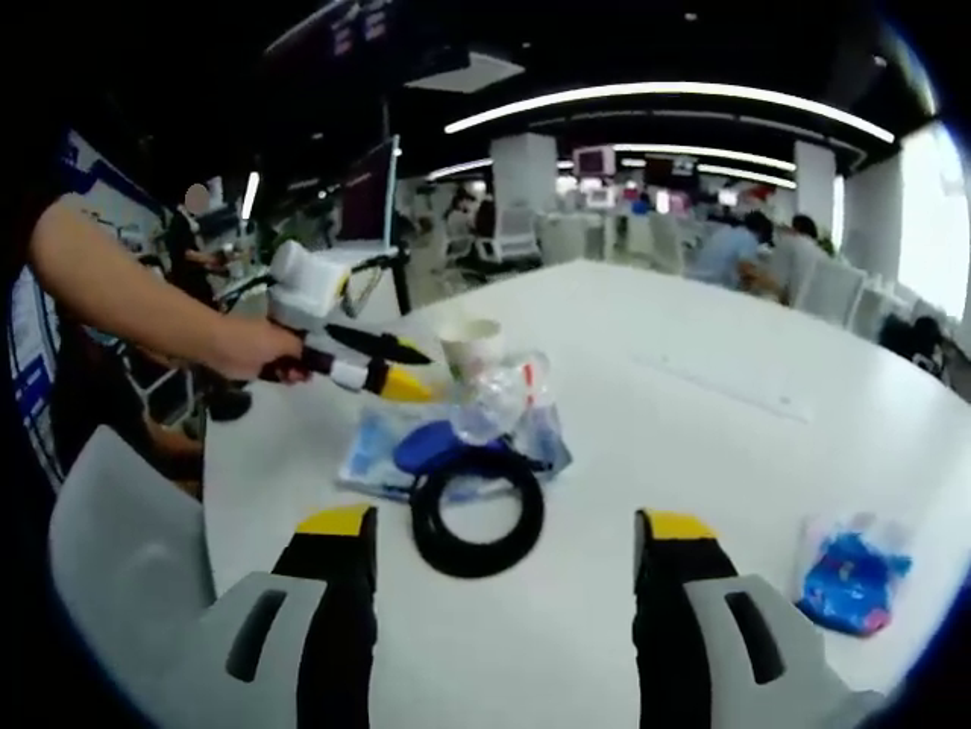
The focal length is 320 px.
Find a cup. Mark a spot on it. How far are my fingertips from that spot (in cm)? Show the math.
Where the fingertips would meet: at (526, 500), depth ≈ 12.8 cm
Cup: at (474, 345), depth ≈ 33.5 cm
Ahead = object depth - fingertip depth = 33.5 - 12.8 = 20.7 cm
Right of the fingertips ≈ -3.8 cm
Down from the fingertips ≈ -8.0 cm
Distance = √(ahead² + right² + down²) = √(20.7² + (-3.8)² + (-8.0)²) = 22.5 cm
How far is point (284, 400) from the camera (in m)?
0.407
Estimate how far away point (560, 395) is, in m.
0.379
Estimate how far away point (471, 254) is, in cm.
357.1
